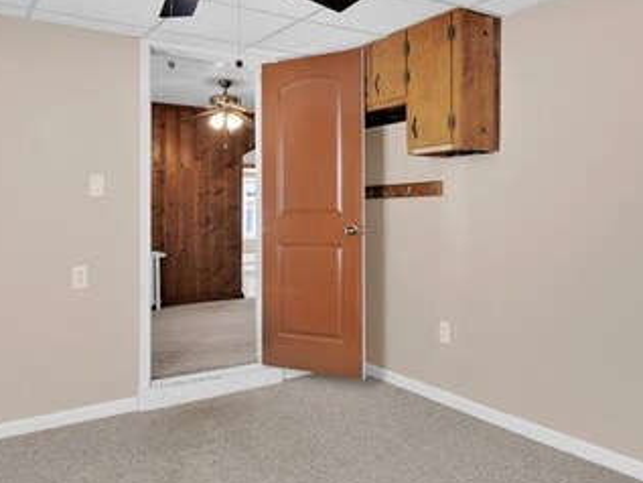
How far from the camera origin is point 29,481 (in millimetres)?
2767

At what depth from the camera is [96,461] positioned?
9.78 feet

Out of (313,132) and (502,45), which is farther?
(313,132)

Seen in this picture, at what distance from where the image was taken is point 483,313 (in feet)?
11.5

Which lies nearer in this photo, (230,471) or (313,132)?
(230,471)

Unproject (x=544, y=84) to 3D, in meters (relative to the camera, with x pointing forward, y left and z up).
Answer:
(3.09, -1.18, 0.83)

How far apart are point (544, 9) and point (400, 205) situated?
1.54 meters

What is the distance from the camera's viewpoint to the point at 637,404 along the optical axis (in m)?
2.70

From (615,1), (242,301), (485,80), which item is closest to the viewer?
(615,1)

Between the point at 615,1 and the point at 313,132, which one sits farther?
the point at 313,132

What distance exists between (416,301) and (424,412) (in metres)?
0.75

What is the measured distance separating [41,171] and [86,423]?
1462 millimetres

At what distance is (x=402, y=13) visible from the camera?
328 centimetres

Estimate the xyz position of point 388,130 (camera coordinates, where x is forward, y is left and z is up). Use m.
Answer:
(4.17, -0.48, 0.78)

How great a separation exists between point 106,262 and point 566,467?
2.76m

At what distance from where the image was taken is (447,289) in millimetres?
3751

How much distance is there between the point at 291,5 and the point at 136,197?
1.52 meters

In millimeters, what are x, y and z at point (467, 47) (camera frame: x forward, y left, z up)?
(3249, -808, 1067)

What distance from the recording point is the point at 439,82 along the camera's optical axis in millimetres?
3398

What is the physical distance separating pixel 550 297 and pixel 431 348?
39.9 inches

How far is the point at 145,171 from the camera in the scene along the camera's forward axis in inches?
148

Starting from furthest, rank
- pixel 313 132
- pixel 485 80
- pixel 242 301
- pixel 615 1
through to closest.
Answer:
pixel 242 301
pixel 313 132
pixel 485 80
pixel 615 1

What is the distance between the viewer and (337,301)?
13.5ft
